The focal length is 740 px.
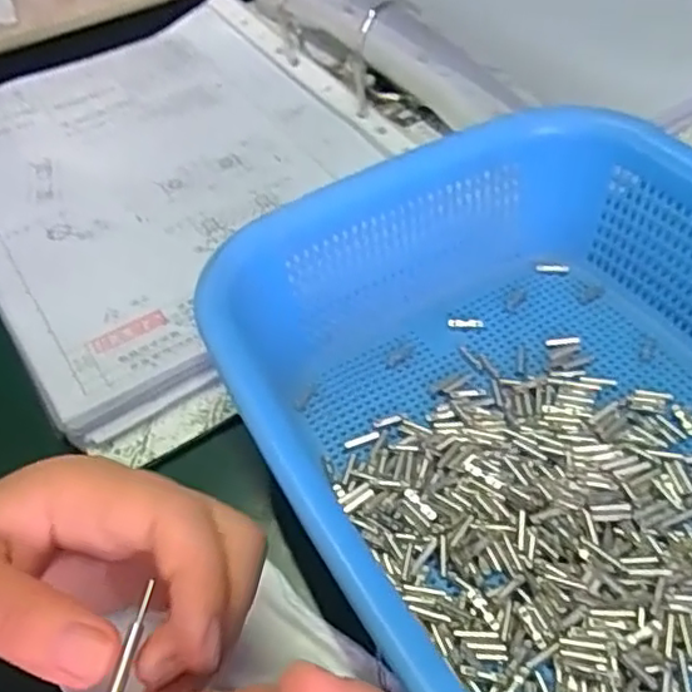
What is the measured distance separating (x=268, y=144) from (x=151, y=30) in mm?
156

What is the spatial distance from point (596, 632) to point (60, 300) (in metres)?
0.287

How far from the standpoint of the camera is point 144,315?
0.364 metres

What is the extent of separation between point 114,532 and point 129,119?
34.5cm

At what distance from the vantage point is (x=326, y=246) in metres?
0.324

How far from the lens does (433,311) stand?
0.357m

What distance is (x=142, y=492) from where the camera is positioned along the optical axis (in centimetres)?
19.8

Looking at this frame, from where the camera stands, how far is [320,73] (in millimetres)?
478

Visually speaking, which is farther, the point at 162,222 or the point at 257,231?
the point at 162,222

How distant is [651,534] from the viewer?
0.866 feet

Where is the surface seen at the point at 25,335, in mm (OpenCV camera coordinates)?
(-150, -3, 361)

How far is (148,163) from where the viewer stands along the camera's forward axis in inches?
17.66

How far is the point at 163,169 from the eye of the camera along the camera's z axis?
0.444 meters

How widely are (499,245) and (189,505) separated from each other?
0.220 metres

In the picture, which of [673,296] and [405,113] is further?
[405,113]

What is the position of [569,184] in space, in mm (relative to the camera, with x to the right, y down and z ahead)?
(103, -73, 349)

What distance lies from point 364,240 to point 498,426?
10.0 cm

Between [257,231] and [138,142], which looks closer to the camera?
[257,231]

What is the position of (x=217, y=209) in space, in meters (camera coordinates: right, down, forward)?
(-0.068, -0.070, 0.412)

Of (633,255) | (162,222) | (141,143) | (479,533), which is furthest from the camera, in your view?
(141,143)

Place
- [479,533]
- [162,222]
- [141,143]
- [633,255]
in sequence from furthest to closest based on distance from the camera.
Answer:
[141,143] > [162,222] > [633,255] > [479,533]

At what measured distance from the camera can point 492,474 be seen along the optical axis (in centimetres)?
28.1

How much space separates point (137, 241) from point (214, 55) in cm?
17.3
